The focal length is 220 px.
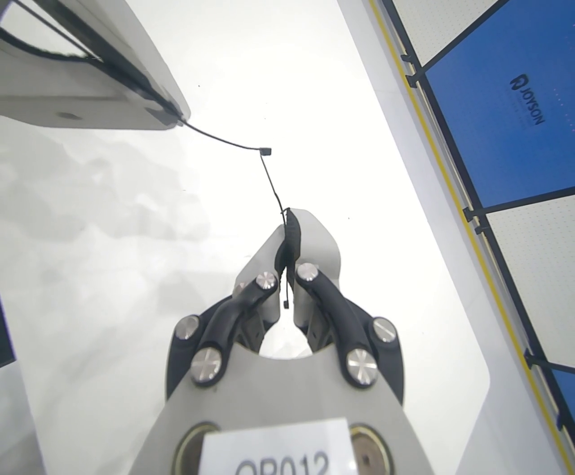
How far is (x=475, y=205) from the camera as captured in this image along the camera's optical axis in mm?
2044

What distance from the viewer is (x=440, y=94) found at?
85.45 inches

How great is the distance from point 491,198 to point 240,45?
8.573ft

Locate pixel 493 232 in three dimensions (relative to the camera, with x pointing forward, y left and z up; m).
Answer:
(1.946, -1.967, -0.058)

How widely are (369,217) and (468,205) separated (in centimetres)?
244.9

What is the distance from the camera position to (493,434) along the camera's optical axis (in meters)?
1.388

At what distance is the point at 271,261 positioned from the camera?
9.6 centimetres

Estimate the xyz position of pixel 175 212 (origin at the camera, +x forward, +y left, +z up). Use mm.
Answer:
(213, 119, 15)

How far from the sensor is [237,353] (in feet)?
0.202

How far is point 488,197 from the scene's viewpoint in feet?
6.471

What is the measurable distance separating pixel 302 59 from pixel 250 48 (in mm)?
104

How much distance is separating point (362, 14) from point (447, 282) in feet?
9.028

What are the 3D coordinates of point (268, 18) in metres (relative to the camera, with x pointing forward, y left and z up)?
(0.354, 0.036, 0.365)

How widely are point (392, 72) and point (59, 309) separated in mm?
2804

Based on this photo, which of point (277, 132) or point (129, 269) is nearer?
point (129, 269)

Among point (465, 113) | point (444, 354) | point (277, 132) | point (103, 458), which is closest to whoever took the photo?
point (103, 458)

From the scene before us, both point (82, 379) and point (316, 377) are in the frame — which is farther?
point (82, 379)

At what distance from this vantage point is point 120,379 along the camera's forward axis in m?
0.161

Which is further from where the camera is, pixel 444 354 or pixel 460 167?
pixel 460 167

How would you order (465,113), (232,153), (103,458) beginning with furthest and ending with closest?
(465,113)
(232,153)
(103,458)

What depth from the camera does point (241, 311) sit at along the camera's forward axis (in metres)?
0.072

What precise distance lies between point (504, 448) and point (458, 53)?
3.338 meters

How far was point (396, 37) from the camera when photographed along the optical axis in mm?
2219
